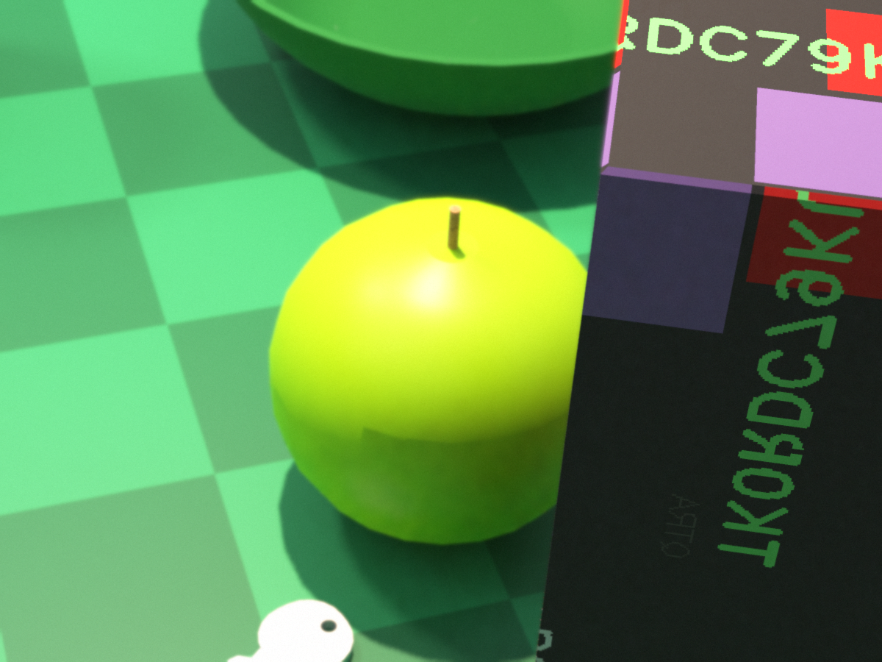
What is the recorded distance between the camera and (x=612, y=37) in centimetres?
58.8

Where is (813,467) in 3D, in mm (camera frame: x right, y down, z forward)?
(53, 20, 272)

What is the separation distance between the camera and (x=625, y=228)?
0.816ft

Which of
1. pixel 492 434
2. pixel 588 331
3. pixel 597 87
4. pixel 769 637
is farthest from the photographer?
pixel 597 87

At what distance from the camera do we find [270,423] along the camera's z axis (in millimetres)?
465

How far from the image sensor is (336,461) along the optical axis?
15.88 inches

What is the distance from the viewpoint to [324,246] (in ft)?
1.38

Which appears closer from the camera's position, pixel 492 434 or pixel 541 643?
pixel 541 643

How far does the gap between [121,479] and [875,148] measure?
9.69 inches

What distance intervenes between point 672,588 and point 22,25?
14.36 inches

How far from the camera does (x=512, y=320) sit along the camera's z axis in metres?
0.40

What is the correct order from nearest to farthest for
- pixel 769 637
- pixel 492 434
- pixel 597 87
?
1. pixel 769 637
2. pixel 492 434
3. pixel 597 87

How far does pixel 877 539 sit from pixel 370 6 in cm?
35.7

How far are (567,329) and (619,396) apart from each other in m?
0.13

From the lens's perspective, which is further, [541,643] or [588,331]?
[541,643]

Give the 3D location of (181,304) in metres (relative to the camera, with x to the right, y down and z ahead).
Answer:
(-0.068, -0.007, 0.495)

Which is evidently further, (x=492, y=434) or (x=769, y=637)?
(x=492, y=434)

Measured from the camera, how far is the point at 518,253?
40.7 cm

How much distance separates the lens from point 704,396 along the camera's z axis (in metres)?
0.27

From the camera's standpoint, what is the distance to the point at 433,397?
0.39 m

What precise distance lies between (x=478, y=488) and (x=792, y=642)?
0.11 meters

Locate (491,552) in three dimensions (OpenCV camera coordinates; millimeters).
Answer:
(12, 51, 437)

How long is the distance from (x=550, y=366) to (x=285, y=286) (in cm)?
12.6
